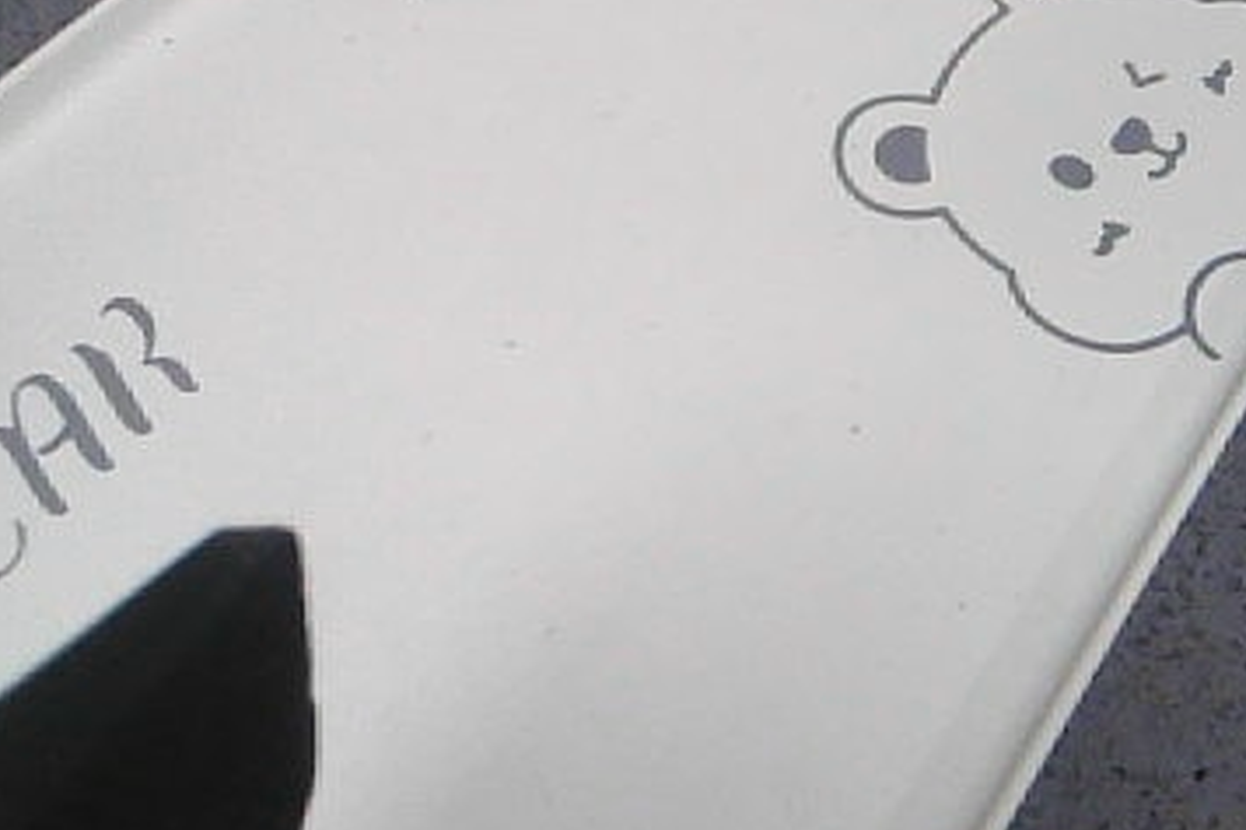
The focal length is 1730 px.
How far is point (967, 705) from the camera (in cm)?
31.9
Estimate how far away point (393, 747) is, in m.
0.311
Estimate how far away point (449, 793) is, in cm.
30.6
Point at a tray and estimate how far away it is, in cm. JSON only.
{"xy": [701, 194], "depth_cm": 38.8}
